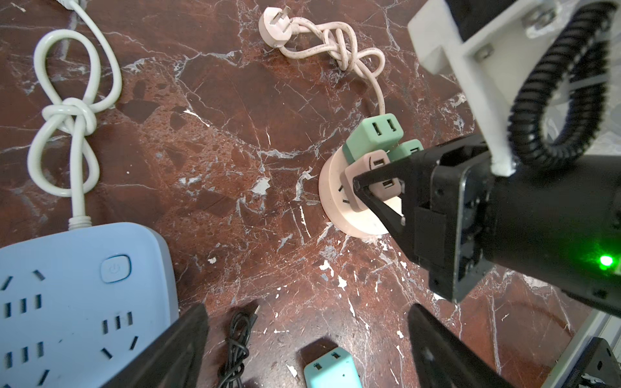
The arm must reach the blue power strip at pixel (67, 285), starting from the round socket at pixel (335, 212); which direction across the image is that, left or right?

left

From the camera's perspective, is 'to the right of the pink plug at pixel (373, 161)' a wrong description of where the blue power strip at pixel (67, 285) is?

yes

Suppose a depth sensor read the blue power strip at pixel (67, 285) as exactly as far away as the round socket at pixel (335, 212), and the reading for the round socket at pixel (335, 212) was accurate. Was the reading for the blue power strip at pixel (67, 285) too high or too low?

too high

Leaving out the nearer of the blue power strip at pixel (67, 285) and the round socket at pixel (335, 212) to the camera, is the round socket at pixel (335, 212) the one left?

yes

